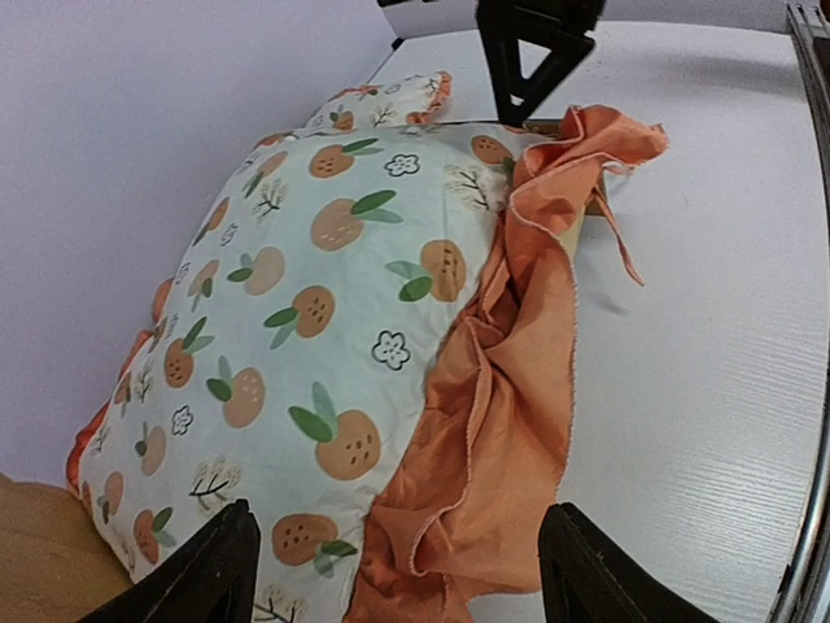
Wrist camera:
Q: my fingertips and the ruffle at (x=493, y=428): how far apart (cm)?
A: Estimated at 14.0 cm.
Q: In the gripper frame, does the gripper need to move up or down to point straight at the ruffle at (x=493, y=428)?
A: Move the gripper down.
